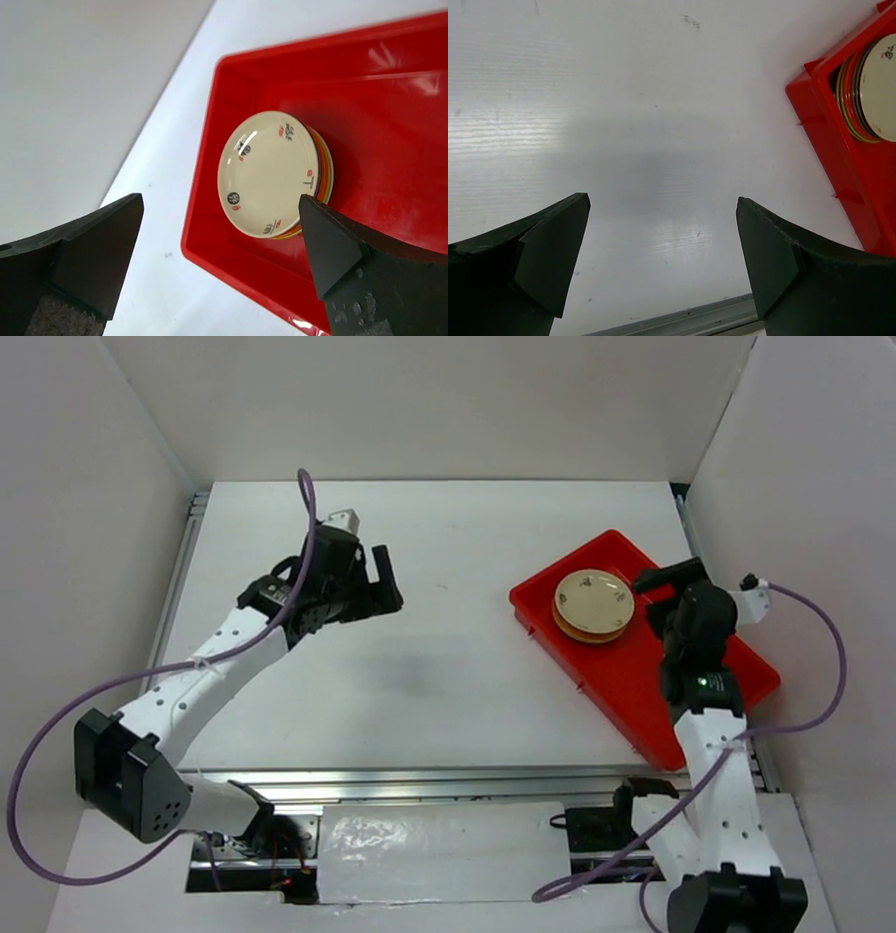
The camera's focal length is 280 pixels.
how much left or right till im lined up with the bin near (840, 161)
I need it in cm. Best guess: 24.3 centimetres to the right.
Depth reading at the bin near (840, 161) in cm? It's 38.7 centimetres away.
